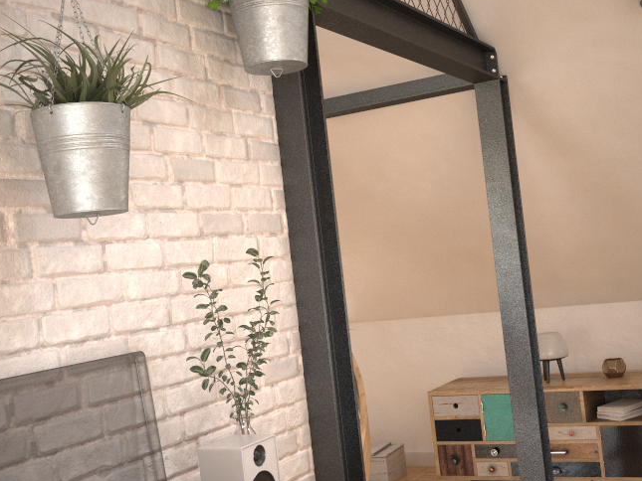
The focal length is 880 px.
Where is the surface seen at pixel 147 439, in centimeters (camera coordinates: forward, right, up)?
(203, -39, -45)

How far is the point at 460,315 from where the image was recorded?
625 centimetres

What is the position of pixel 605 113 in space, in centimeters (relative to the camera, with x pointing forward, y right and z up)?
(444, 146, 65)

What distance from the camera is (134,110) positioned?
216cm

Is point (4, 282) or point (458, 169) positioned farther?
point (458, 169)

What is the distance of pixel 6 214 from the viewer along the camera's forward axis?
1.80 m

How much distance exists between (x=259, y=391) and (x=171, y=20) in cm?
102

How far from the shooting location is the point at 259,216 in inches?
101

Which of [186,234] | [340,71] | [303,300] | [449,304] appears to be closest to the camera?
[186,234]

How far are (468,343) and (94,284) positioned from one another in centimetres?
456

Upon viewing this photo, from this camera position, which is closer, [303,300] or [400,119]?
[303,300]

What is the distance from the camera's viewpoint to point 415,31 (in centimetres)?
359

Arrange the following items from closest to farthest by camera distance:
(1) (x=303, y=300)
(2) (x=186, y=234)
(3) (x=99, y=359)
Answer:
(3) (x=99, y=359) < (2) (x=186, y=234) < (1) (x=303, y=300)

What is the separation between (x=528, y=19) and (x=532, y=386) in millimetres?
1765

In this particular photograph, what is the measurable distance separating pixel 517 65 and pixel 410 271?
2.01m

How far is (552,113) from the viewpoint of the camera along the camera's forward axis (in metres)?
4.53

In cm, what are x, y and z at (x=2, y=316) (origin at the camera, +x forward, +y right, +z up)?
(177, -62, -15)

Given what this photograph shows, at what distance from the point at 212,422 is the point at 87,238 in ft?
1.98

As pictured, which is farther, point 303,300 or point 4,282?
point 303,300

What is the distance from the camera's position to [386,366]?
656 cm

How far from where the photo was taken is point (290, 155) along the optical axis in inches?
105

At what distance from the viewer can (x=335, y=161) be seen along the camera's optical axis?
526cm

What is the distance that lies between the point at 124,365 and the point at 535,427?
9.04 ft
